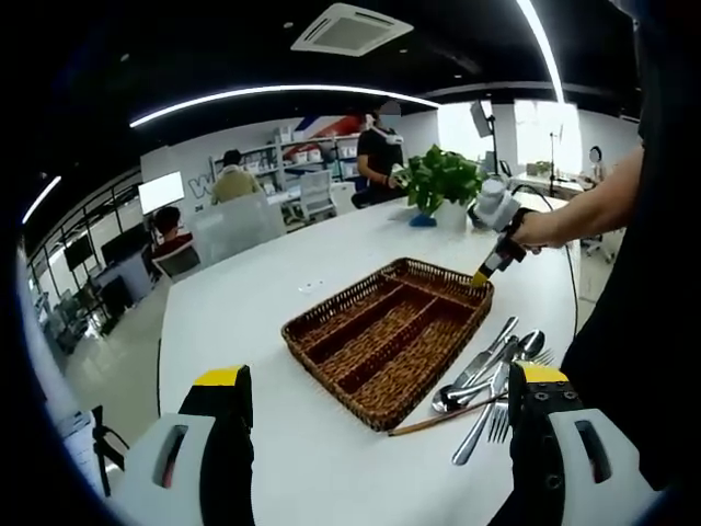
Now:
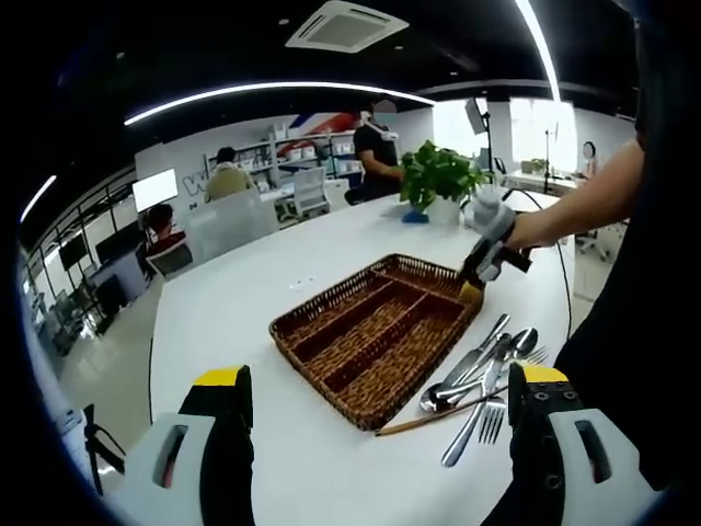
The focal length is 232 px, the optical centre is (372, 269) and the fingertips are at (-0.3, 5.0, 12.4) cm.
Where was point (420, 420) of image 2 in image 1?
[432, 421]
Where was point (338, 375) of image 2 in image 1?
[352, 377]
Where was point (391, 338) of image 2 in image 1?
[403, 340]
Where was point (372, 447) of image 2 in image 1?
[385, 447]
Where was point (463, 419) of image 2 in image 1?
[474, 419]
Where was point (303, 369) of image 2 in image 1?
[317, 372]
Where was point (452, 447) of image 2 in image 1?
[463, 446]
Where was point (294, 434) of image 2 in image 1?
[306, 435]
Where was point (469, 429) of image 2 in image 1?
[479, 428]
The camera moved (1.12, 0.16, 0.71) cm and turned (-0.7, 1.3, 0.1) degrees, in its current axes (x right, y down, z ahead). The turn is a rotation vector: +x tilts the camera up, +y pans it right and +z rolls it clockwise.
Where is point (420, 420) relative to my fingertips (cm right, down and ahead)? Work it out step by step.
In image 1: (432, 421)
Lens distortion: too large to triangulate
Depth ≈ 24.2 cm
Right of the camera ≈ 6.0 cm
Down from the camera ≈ 19.0 cm
Offset = (right, down, depth) − fingertips = (6.0, 19.0, 24.2) − (-0.3, 5.0, 12.4) = (6.3, 14.0, 11.8) cm
Would the fingertips close on that exact spot? no
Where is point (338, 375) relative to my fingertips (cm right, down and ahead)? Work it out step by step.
In image 1: (352, 377)
Lens distortion: small
With the camera's turn undone = (352, 377) rotated by (0.7, -1.3, -0.1) degrees = (347, 374)
Shift in x = 347 − 338 = 9 px, too small to triangulate
Depth ≈ 29.4 cm
Right of the camera ≈ -4.7 cm
Down from the camera ≈ 14.6 cm
Offset = (right, down, depth) − fingertips = (-4.7, 14.6, 29.4) − (-0.3, 5.0, 12.4) = (-4.4, 9.6, 17.0) cm
Would the fingertips close on that exact spot? no
